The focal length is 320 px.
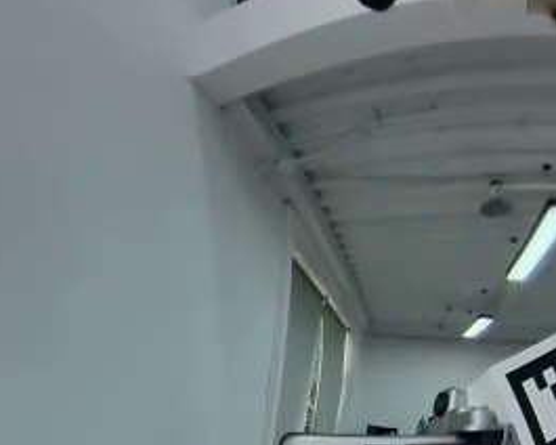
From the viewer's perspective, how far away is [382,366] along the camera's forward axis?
497.3 centimetres

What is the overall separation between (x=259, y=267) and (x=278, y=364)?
60.0cm

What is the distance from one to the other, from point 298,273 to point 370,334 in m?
2.98

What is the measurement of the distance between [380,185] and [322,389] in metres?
2.48

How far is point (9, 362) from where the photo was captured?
452 millimetres

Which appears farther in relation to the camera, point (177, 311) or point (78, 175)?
point (177, 311)

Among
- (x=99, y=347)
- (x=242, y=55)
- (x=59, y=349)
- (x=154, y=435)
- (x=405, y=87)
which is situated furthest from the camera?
(x=405, y=87)

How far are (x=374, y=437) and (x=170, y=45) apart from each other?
59.37 inches

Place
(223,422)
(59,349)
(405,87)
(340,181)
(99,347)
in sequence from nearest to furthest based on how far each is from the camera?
(59,349), (99,347), (223,422), (405,87), (340,181)

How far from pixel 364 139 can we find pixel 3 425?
86.86 inches

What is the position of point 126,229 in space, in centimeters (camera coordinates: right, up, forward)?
(-43.2, -0.2, 88.0)

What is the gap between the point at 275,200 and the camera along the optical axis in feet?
7.07

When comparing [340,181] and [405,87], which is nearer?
[405,87]

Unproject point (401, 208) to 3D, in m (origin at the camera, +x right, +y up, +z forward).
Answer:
(0.960, 0.133, 2.673)

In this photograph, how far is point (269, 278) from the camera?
188.6cm

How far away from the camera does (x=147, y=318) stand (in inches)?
34.92

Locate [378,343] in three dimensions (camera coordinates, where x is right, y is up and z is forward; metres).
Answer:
(1.732, -1.845, 5.172)

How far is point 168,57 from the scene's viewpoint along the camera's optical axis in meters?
1.27

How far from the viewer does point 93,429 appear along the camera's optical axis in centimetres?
59.6

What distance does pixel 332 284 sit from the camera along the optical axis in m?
3.64

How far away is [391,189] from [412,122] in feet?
2.09

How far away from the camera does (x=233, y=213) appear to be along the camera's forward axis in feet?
5.08

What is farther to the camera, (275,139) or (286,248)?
(286,248)
